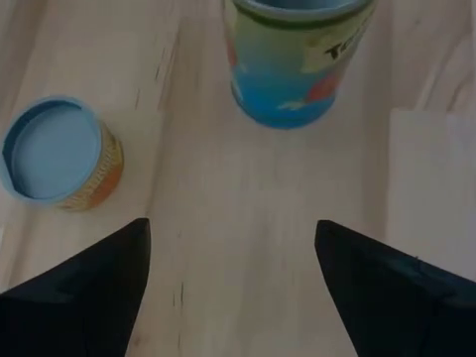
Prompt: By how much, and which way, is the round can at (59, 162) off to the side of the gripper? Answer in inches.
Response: I'd say 3.8in to the left.

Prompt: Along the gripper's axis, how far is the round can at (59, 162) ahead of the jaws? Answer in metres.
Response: 0.079m along the approach axis.

